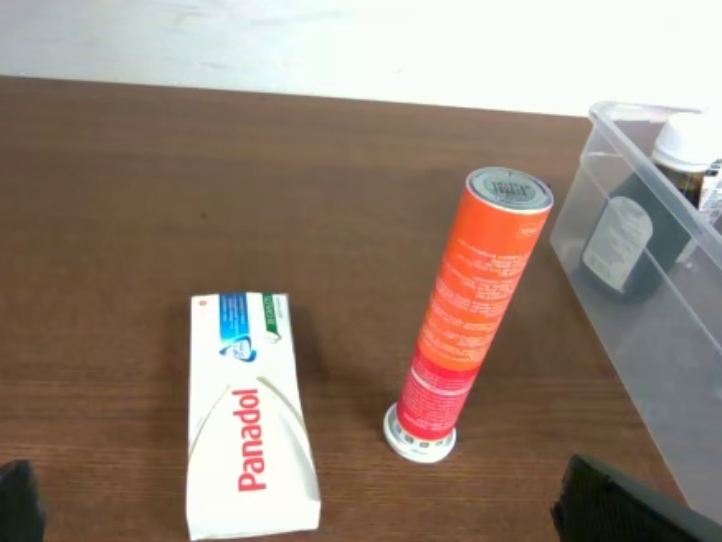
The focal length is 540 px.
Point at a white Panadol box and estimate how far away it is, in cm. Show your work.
Position in the image: (250, 468)
Endpoints: (188, 417), (301, 412)
Apparent size = √((301 − 188)² + (417 − 412)²) = 113 px
Real size ≈ 4.7 cm
Distance from the camera = focal length × real size ÷ apparent size = 540 × 4.7 ÷ 113 = 22.5 cm
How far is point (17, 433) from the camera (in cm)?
24.4
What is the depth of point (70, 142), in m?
0.449
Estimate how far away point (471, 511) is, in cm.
23.5
